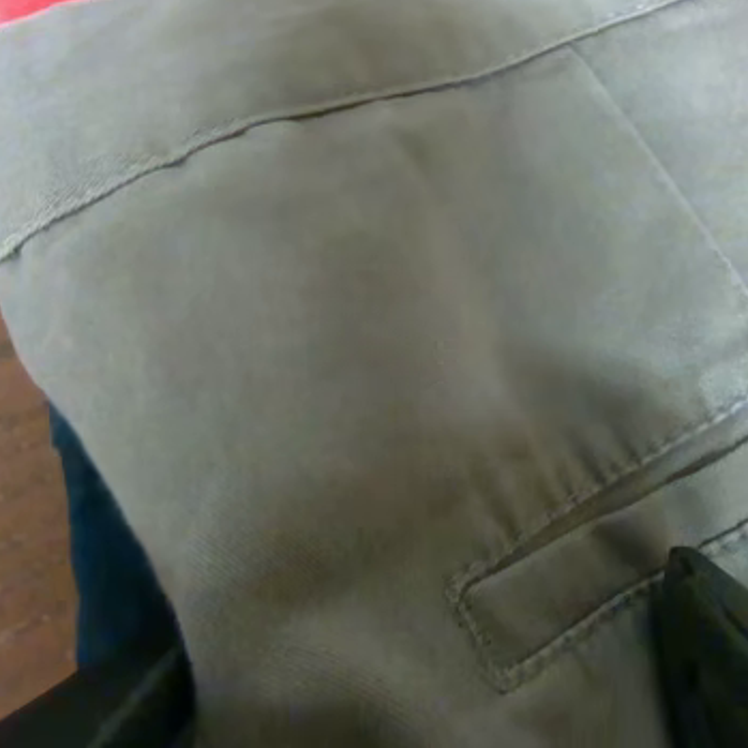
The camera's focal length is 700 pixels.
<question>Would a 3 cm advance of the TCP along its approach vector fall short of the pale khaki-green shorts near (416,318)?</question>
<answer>no</answer>
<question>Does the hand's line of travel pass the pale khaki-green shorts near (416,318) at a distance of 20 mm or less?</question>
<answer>no</answer>
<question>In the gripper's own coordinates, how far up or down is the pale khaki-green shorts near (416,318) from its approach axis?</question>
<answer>3.8 cm up</answer>
